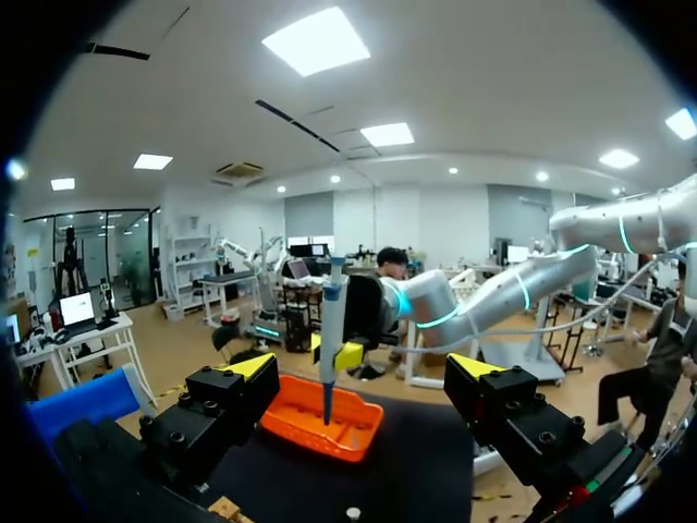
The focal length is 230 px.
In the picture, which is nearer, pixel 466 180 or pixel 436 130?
pixel 436 130

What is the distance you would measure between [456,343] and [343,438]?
1.104 ft

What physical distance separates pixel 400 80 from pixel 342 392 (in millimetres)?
2219

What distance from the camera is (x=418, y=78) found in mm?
1423

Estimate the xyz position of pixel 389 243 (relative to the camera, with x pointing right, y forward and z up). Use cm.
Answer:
(67.3, 521.9, 66.8)

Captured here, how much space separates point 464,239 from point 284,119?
13.708ft

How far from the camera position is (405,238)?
507.5 cm

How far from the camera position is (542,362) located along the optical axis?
1.594 meters

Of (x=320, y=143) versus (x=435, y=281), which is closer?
(x=435, y=281)

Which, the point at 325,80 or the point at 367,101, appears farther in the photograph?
the point at 367,101

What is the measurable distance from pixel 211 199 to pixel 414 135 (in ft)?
14.000

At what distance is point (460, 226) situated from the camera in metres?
4.656

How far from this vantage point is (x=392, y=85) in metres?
1.563

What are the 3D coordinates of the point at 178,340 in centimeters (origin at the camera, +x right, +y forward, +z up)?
(-248.7, 234.7, -92.5)

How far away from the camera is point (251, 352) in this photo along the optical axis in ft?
5.335

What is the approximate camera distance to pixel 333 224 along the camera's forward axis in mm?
5611

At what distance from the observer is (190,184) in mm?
3585

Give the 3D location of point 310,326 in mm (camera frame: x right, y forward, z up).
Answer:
(-649, 2980, -711)

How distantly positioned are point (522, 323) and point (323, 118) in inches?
156.46

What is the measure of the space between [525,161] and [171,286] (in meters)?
6.663

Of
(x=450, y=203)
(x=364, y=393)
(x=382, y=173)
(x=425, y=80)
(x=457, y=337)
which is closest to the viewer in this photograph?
(x=457, y=337)

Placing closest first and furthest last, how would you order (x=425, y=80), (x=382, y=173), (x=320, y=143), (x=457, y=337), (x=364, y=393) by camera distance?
(x=457, y=337)
(x=364, y=393)
(x=425, y=80)
(x=320, y=143)
(x=382, y=173)

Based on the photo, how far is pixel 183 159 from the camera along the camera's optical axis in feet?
7.886
